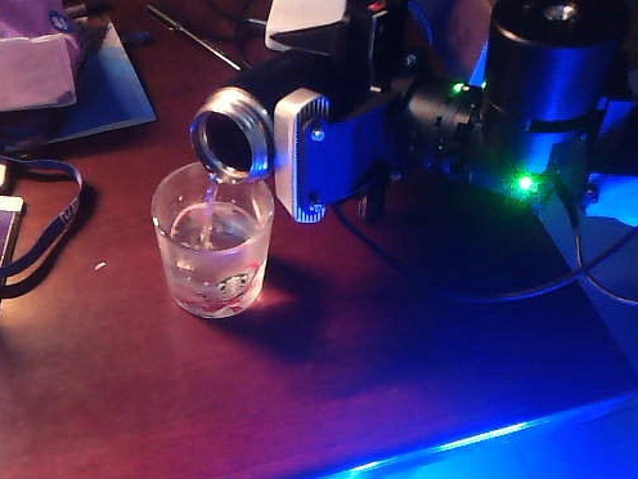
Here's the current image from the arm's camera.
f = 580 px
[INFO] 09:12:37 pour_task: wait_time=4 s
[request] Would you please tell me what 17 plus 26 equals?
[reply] 17 plus 26 equals 43.
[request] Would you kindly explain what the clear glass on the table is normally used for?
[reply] It is normally used for drinking beverages.
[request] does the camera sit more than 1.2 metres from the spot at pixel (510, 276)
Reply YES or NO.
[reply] NO.
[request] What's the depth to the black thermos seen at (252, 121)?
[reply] 0.32 metres.
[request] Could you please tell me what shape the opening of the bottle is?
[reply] The opening of the bottle is round.
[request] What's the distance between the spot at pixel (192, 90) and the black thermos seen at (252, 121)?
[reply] 0.27 metres.
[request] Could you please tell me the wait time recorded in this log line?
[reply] The recorded wait time is 4 s.
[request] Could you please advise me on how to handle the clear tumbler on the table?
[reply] Please hold it gently around its sides and keep it level, as it could break or spill.
